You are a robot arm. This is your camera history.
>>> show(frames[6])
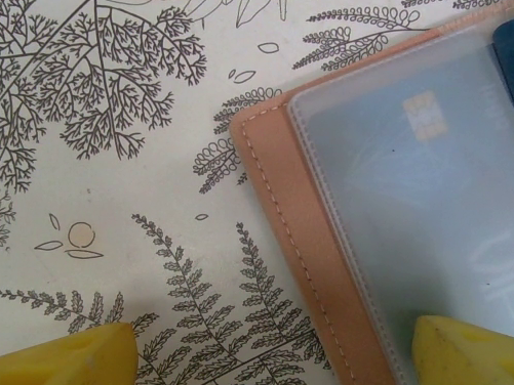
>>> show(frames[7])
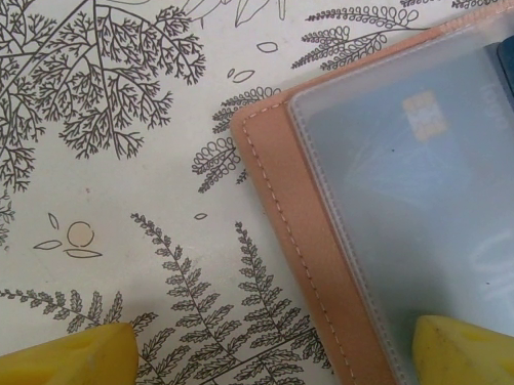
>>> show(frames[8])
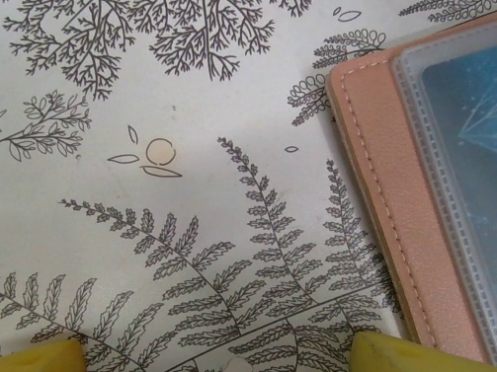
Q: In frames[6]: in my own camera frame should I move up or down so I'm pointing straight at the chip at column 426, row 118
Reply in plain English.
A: Up from the camera's view.
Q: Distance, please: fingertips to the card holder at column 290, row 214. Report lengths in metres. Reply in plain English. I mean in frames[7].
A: It's 0.030 m.
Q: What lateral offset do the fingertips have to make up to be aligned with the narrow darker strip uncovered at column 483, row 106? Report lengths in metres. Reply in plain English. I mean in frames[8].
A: Approximately 0.062 m to the right.
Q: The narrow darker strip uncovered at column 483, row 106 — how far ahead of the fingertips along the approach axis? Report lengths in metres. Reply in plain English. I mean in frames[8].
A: Looks like 0.022 m.
